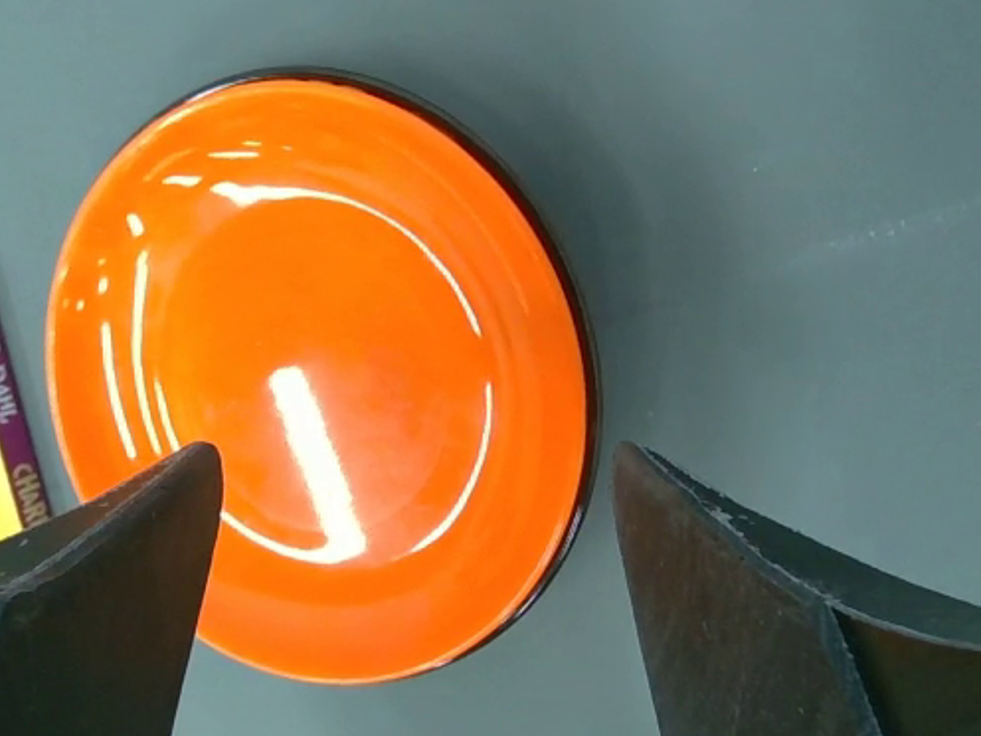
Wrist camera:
<question>What's the sideways correction so the jaws line up with the orange plate at 305,281?
A: 2.9 cm to the right
B: 2.9 cm to the left</question>
<answer>B: 2.9 cm to the left</answer>
<question>In the direction the gripper is pointing, how far off is the orange plate at 305,281?
A: 6.2 cm
B: 2.3 cm
C: 3.8 cm
D: 1.4 cm</question>
<answer>A: 6.2 cm</answer>
